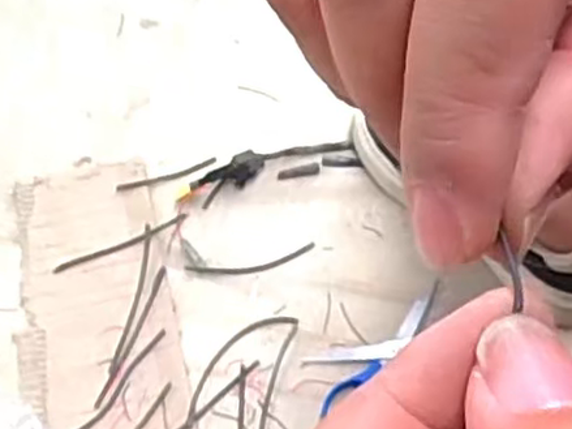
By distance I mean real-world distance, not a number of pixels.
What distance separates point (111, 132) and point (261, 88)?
15.2cm

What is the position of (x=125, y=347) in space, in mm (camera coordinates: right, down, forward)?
(-136, 112, 713)

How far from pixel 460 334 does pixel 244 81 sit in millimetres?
747

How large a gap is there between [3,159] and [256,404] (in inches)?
13.28

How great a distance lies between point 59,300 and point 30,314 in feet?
0.089

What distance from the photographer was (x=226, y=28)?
2.870 ft

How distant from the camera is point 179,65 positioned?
857mm

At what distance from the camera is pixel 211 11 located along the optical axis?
890 millimetres

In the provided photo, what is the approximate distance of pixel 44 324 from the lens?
0.727 meters

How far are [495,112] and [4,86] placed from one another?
31.17 inches

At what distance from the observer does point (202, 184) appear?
766mm

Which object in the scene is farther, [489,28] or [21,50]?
[21,50]

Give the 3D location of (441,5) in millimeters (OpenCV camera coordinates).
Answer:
(20, -27, 111)

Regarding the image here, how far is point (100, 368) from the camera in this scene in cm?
70.4

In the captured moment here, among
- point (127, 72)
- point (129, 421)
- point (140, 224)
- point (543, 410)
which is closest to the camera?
point (543, 410)

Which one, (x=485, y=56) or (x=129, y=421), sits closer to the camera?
(x=485, y=56)

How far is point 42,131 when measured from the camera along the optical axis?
815mm

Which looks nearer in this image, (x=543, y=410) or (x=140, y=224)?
(x=543, y=410)

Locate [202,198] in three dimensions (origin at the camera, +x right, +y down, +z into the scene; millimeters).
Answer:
(-75, -14, 765)

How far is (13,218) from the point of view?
77.7 cm

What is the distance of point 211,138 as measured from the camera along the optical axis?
811 mm

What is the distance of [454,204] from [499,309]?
16 mm

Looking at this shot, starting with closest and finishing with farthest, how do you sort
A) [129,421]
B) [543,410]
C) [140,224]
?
[543,410]
[129,421]
[140,224]
